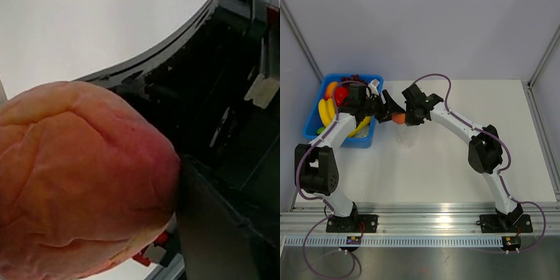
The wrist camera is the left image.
Input: In this picture, how far from the camera is the peach at <55, 165>?
Output: 0.120 m
Input: Judging from the image, how far is the peach at <55, 165> from the spot at <129, 144>?
Output: 0.021 m
Input: Do you think the spot at <129, 144> or the spot at <39, 76> is closer to the camera?
Output: the spot at <129, 144>
Input: Estimate, in the real 3D scene, the distance from the spot at <6, 63> to the spot at <39, 76>.
Output: 0.038 m
Input: Which is farther away in this picture, the spot at <100, 92> or the spot at <6, 63>?
Output: the spot at <6, 63>
Input: Between the spot at <192, 164> and the spot at <272, 155>, which is further from where the shot was taken?
Output: the spot at <272, 155>
